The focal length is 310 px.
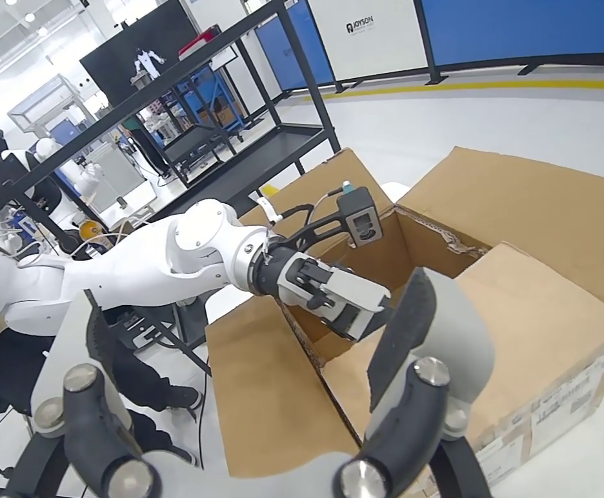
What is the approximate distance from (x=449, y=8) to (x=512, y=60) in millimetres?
570

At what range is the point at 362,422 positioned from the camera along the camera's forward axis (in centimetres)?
28.5

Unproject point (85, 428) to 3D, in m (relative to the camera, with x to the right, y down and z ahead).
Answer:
(-0.047, 0.039, 0.061)

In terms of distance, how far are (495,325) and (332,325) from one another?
0.149 meters

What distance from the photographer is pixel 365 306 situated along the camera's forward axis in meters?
0.232

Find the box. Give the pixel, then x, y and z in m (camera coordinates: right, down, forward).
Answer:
[530, 306], at (0.207, 0.054, 0.301)

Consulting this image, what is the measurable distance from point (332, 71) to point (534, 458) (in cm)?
393.4

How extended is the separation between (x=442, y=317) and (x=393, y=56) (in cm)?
338.4

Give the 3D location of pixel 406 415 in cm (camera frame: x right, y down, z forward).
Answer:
(2.3, 3.7, 7.0)

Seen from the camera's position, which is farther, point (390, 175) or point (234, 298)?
point (390, 175)

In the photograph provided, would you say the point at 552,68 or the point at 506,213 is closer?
the point at 506,213

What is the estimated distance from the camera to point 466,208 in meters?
0.417

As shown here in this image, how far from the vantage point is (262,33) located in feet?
12.615

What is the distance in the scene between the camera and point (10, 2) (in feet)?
10.883

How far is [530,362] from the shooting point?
26.7 cm

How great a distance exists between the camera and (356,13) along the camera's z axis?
9.431 ft

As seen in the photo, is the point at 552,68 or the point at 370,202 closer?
the point at 370,202

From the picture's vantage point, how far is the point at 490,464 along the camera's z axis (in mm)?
287
